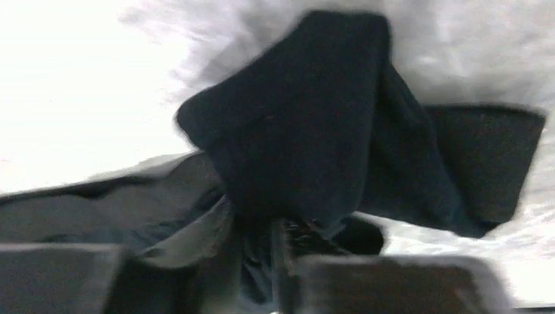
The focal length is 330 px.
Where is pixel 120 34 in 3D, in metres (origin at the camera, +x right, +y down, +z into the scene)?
(-0.050, -0.039, 0.101)

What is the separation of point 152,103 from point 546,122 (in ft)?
0.463

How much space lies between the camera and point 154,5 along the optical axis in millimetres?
93

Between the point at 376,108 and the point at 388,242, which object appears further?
the point at 388,242

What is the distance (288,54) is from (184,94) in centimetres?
4.3

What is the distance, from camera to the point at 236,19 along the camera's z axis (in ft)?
0.310

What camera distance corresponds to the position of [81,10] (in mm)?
96

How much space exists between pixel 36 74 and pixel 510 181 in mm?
184

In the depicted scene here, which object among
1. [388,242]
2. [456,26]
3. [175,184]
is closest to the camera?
[456,26]

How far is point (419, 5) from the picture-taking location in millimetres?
87

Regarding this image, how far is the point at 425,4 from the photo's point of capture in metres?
0.086

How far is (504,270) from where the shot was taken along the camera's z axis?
202mm

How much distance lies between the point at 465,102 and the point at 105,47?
122 mm

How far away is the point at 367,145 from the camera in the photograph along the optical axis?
0.374 ft

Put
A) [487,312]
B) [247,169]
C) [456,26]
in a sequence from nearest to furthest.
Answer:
[487,312]
[456,26]
[247,169]

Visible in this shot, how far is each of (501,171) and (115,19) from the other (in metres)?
0.145

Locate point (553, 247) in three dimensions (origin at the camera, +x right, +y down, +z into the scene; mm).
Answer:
(148, 48, 176)

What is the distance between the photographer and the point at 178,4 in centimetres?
9.2

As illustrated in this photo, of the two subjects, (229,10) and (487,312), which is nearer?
(487,312)

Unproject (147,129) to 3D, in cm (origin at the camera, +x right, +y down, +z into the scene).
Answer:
(-5.4, -1.1, 13.4)

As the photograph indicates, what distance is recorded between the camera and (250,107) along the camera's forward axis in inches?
4.21

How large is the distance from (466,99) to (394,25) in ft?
0.128

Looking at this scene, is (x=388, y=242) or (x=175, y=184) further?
(x=388, y=242)
